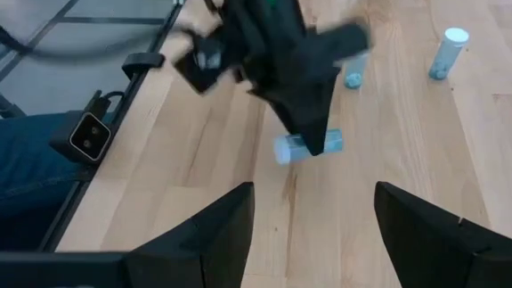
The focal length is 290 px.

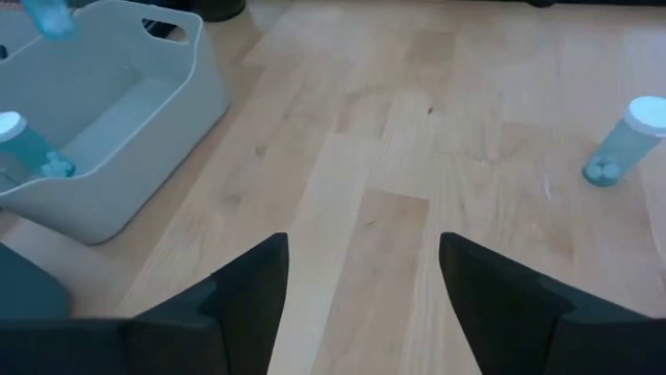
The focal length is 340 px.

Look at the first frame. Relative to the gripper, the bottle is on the right.
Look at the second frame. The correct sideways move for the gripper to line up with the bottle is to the right.
